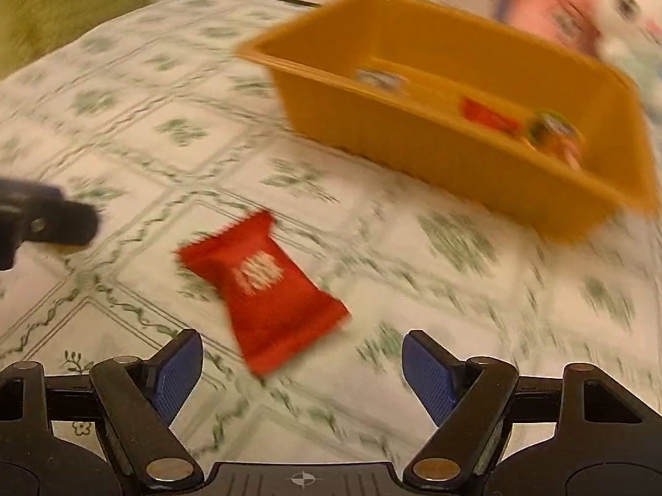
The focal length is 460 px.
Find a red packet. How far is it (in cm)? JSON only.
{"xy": [278, 312], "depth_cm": 18.5}
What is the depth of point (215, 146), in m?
0.304
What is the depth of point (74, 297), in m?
0.202
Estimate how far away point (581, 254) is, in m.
0.247
